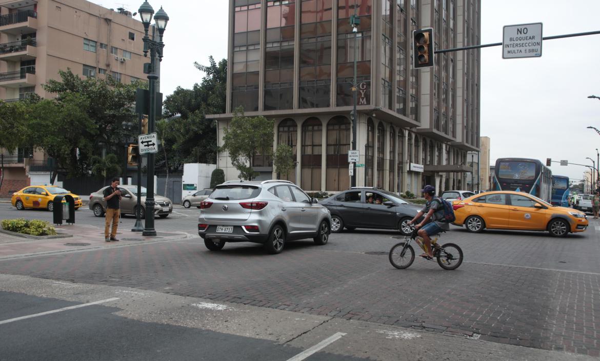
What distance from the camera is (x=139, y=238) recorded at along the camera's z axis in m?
15.3

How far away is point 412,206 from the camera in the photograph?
16922mm

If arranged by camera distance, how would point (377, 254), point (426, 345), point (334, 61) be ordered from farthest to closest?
1. point (334, 61)
2. point (377, 254)
3. point (426, 345)

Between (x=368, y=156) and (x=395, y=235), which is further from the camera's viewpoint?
(x=368, y=156)

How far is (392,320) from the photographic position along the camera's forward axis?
5969mm

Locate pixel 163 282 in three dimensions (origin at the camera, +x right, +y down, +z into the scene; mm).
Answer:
(-2240, 1683, 8133)

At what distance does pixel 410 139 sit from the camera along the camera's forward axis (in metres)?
48.7

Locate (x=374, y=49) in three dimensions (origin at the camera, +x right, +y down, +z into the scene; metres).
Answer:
(5.84, -10.26, 38.72)

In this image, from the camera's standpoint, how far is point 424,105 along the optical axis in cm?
4894

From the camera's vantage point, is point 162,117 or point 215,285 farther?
point 162,117

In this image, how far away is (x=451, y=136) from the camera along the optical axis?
2302 inches

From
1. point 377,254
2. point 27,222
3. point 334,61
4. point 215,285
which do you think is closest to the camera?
point 215,285

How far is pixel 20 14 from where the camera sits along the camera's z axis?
158 ft

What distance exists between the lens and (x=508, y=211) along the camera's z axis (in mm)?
17938

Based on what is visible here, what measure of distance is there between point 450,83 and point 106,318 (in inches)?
2290

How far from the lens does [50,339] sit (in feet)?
16.6

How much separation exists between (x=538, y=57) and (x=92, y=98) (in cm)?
3955

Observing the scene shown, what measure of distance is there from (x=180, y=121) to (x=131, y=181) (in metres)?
8.39

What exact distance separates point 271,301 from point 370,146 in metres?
34.5

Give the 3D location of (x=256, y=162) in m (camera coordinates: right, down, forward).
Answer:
(-3.87, -1.61, 43.66)

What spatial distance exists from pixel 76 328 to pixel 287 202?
7.07 m

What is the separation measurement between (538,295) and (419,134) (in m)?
44.8

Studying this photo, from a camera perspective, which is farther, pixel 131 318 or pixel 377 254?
pixel 377 254
